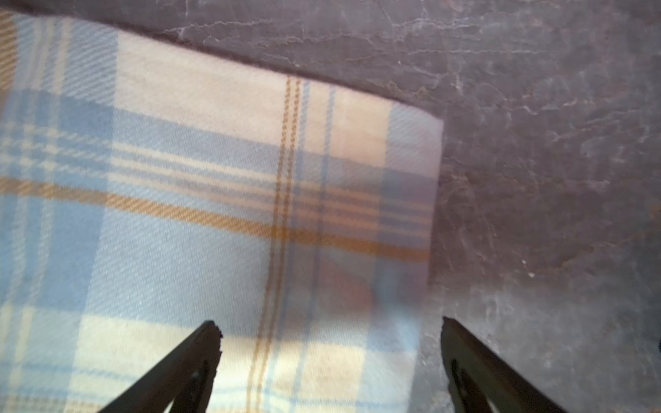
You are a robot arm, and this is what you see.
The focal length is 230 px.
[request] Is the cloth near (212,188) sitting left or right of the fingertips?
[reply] From what I can see, left.
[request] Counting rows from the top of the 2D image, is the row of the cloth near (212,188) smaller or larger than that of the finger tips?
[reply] The row number is smaller for the cloth near (212,188).
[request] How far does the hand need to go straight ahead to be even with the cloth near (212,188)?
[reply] 1.8 in.
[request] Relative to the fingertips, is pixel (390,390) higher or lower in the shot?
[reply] Pixel (390,390) is lower in the shot.
